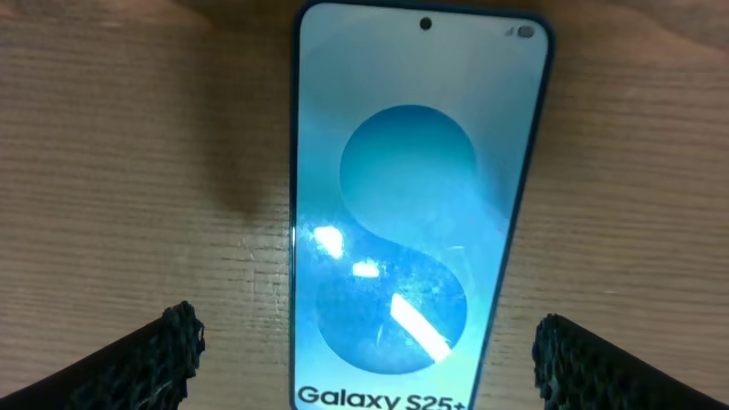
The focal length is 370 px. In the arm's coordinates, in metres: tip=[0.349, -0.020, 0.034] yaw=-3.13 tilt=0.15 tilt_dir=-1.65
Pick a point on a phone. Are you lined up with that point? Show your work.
Phone: pixel (411, 205)
Going straight down, the gripper lands at: (363, 270)
Offset right in the picture ~ 0.016 m
Offset up in the picture ~ 0.024 m
Picture right, in the arm's axes = (cos(yaw), sin(yaw)) = (cos(-3.13), sin(-3.13)) = (-1.000, -0.012)
Picture up, in the arm's axes = (-sin(yaw), cos(yaw)) = (0.012, -1.000)
Move = offset right * picture right + offset up * picture up = 0.016 * (-1.000, -0.012) + 0.024 * (0.012, -1.000) = (-0.016, -0.024) m
Goal = tip + move = (0.349, -0.020) + (-0.016, -0.024) = (0.333, -0.044) m
Length of the move = sqrt((-0.016)**2 + (-0.024)**2) = 0.029 m
Lined up (within 0.02 m)? 0.029 >= 0.02, so no
